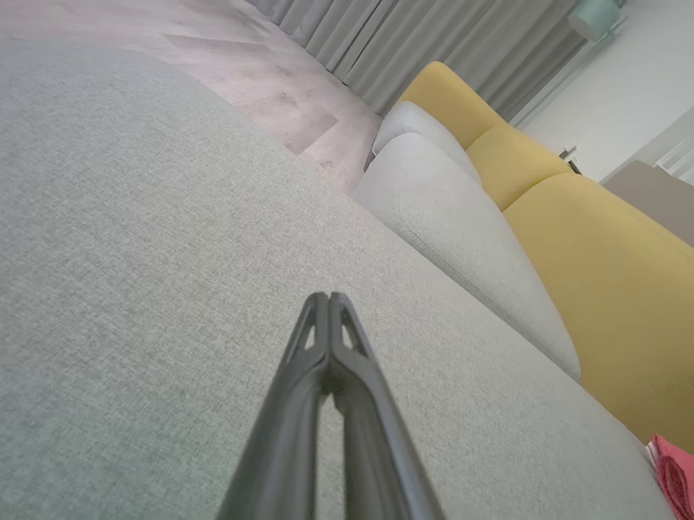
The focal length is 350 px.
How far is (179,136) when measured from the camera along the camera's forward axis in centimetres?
27.2

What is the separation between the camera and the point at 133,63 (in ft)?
1.07

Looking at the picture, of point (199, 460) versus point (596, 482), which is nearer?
point (199, 460)

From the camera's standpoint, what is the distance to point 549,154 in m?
1.76

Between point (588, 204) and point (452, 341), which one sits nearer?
point (452, 341)

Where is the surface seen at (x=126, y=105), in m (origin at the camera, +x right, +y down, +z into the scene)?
(-0.167, -0.118, 0.260)

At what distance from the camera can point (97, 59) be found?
0.29 m

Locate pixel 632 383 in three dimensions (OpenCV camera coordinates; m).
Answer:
(0.584, 0.254, 0.724)

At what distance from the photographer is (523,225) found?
4.730 feet

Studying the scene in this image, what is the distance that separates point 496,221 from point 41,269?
111.0 cm

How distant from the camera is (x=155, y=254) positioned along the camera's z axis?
7.00 inches

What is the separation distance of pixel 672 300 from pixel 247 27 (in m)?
2.74

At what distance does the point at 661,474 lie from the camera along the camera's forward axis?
0.44 metres

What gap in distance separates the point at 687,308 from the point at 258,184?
0.91 m

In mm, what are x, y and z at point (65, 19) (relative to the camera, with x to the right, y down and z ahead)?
(-839, -724, 991)

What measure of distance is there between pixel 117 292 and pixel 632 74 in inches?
112.45

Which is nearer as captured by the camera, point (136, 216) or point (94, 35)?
point (136, 216)

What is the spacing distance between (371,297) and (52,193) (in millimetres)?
209

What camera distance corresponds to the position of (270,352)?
182 millimetres

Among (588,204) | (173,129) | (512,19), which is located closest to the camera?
(173,129)

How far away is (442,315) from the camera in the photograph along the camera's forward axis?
13.29 inches

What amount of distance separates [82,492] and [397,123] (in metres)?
1.97

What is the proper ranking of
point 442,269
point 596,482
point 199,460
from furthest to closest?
point 442,269
point 596,482
point 199,460
